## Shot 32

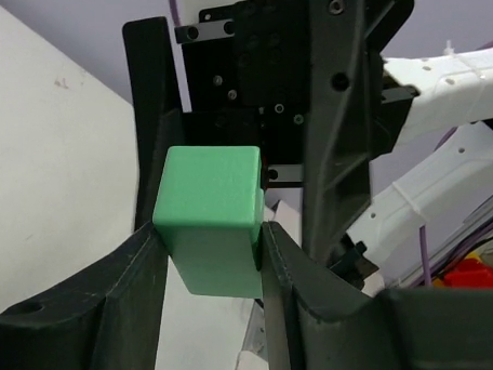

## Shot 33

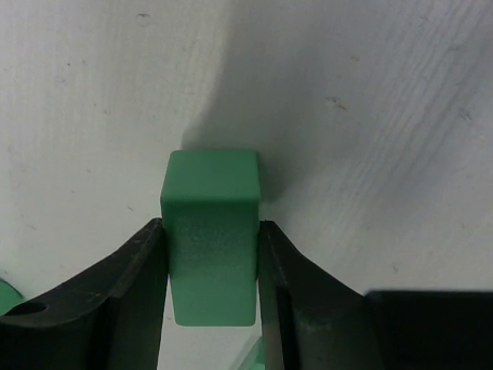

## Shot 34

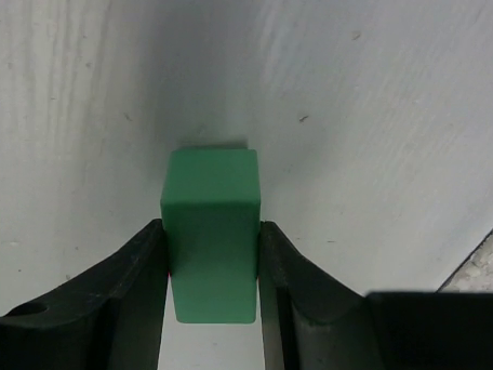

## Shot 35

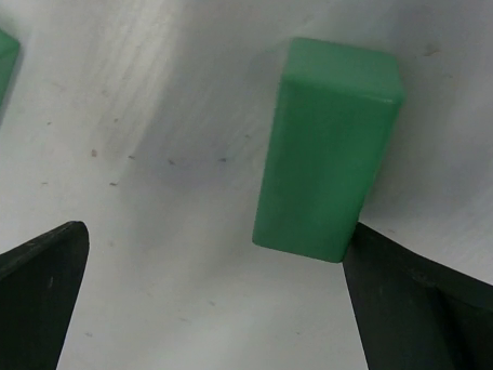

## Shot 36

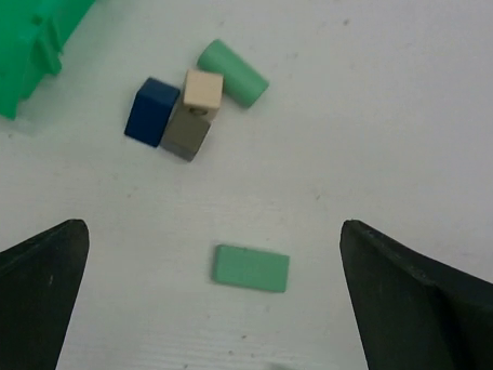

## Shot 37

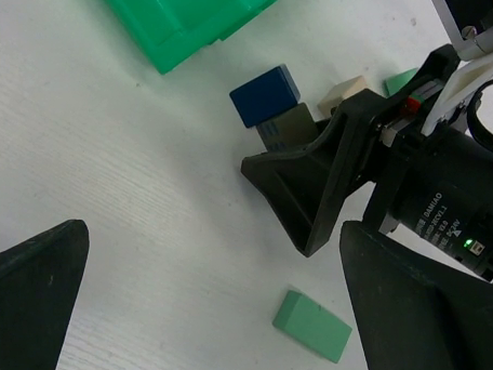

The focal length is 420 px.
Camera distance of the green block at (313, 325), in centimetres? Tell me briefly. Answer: Roughly 30.8cm from the viewpoint.
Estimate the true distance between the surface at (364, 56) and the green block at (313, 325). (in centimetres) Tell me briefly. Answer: They're about 22.8cm apart.
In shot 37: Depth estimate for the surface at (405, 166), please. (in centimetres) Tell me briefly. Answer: Looks like 20.2cm.
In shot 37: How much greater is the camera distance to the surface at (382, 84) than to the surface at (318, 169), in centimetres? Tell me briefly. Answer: Around 14.1cm, I think.
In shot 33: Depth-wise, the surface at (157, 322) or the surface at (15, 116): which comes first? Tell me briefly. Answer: The surface at (157, 322).
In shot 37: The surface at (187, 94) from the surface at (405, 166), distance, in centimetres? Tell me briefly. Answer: The distance is about 15.1cm.
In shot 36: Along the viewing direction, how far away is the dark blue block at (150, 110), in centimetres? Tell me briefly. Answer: The dark blue block at (150, 110) sits about 32.2cm away.
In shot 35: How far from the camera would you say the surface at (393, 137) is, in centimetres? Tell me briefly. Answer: Close to 13.6cm.
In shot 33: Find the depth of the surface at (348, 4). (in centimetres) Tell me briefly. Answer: That's 11.7cm.
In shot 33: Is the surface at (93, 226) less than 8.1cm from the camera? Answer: No
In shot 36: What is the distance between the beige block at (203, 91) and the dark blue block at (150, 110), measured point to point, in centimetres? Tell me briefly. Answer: approx 4.4cm
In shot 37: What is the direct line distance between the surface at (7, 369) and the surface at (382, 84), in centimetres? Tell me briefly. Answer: I'd say 35.6cm.
